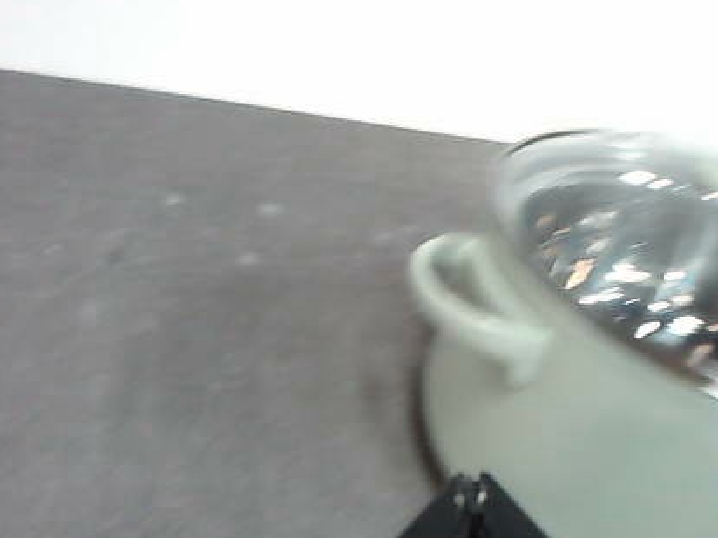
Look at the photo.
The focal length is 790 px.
From the wrist camera view, how far is the pot at x=668, y=495 from the fingertips? Answer: 16.5 cm
